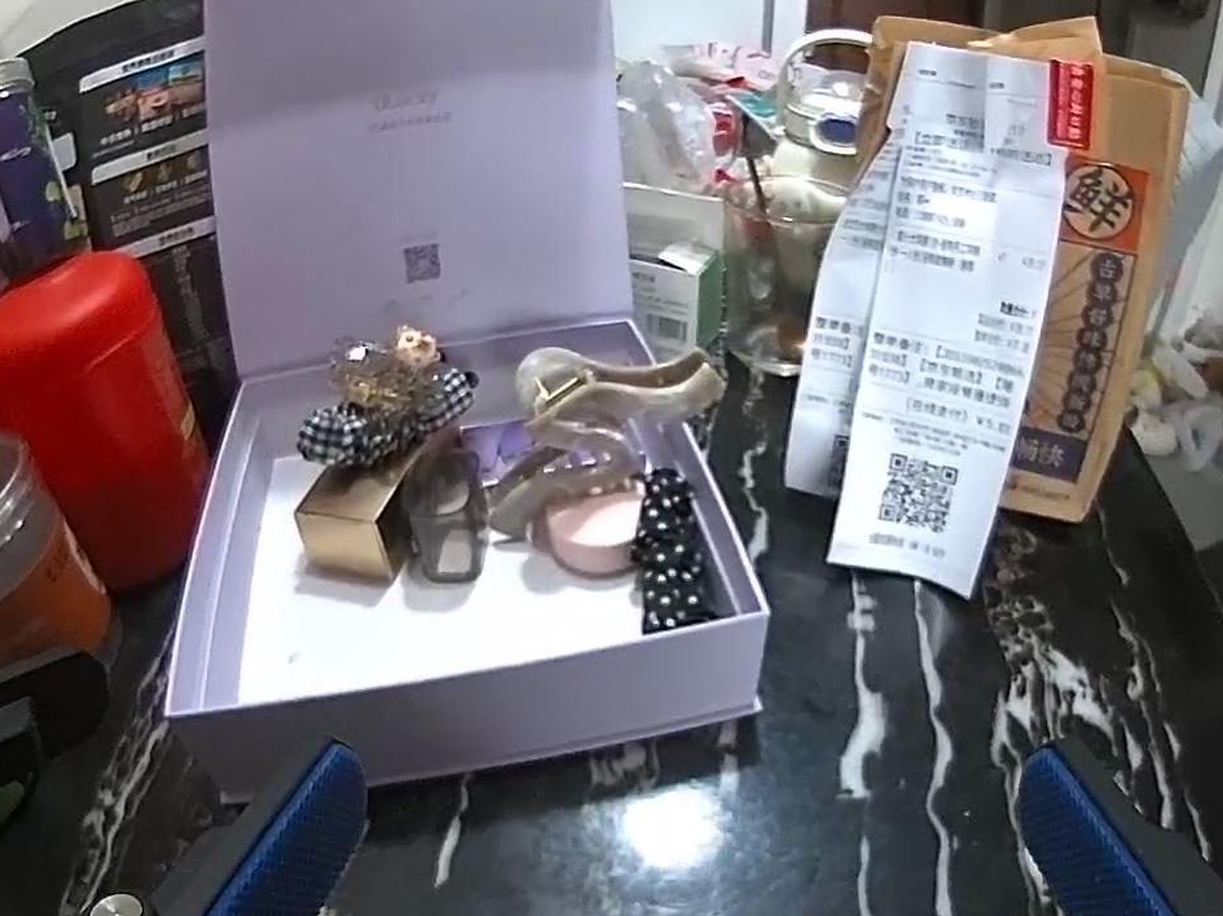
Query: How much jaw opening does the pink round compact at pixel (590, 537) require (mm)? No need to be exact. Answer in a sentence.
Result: I'd estimate 41 millimeters.
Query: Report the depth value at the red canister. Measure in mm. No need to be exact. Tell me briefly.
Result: Around 258 millimeters.
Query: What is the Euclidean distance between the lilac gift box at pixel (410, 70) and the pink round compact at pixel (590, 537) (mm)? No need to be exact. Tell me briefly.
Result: approx 259 millimeters
